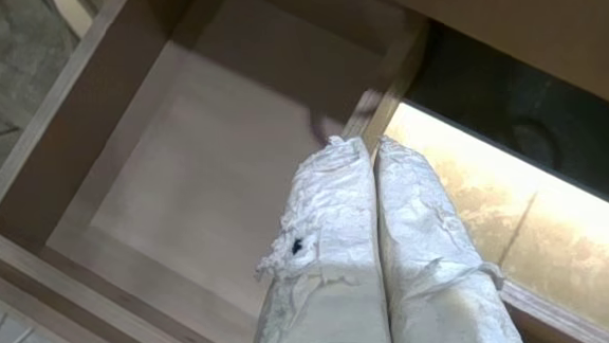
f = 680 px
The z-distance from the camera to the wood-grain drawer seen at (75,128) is 0.683 m.
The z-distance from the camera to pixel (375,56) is 0.742 m.
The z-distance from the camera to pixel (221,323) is 0.691 m.
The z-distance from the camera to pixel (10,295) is 0.520 m.
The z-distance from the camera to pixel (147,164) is 0.738 m.
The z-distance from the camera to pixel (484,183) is 0.737 m.
